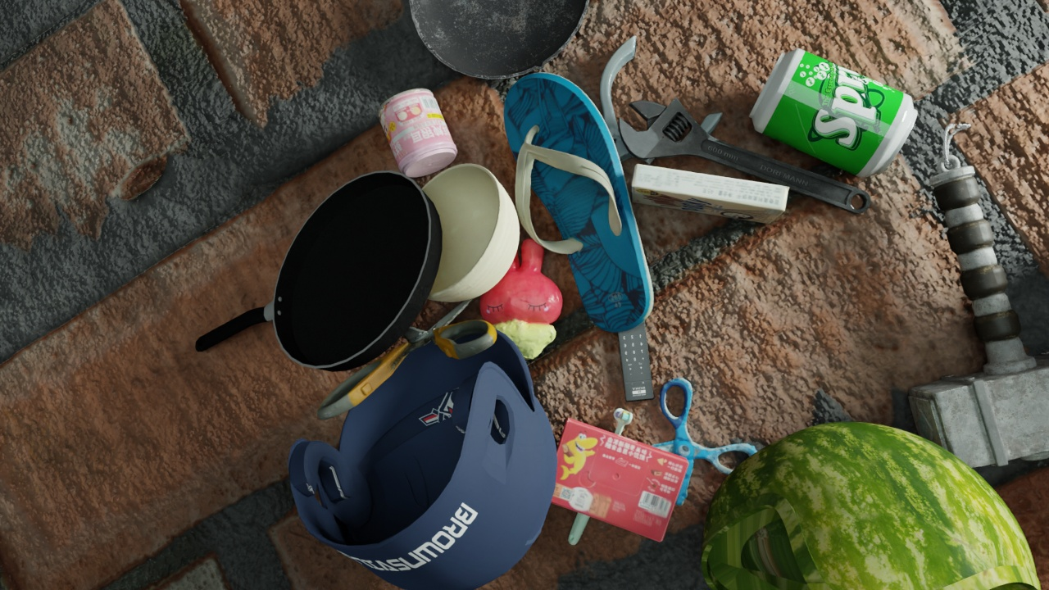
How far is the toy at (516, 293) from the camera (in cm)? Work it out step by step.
Edge pixels: (543, 250), (480, 316)
Actual span across the view: about 9.8 cm
Span in pixels = sqrt((543 - 480)^2 + (316 - 250)^2) = 91 px
Focal length: about 750 px
Depth = focal length * actual span / span in pixels = 750 * 9.8 / 91 = 80.8 cm
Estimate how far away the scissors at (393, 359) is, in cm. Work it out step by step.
Edge pixels: (317, 411), (491, 324)
Actual span across the view: about 19.3 cm
Span in pixels = sqrt((491 - 317)^2 + (411 - 324)^2) = 195 px
Depth = focal length * actual span / span in pixels = 750 * 19.3 / 195 = 74.2 cm
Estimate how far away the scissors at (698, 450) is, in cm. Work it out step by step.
Edge pixels: (661, 388), (730, 473)
Actual span across the view: about 11.6 cm
Span in pixels = sqrt((730 - 661)^2 + (473 - 388)^2) = 109 px
Depth = focal length * actual span / span in pixels = 750 * 11.6 / 109 = 79.8 cm
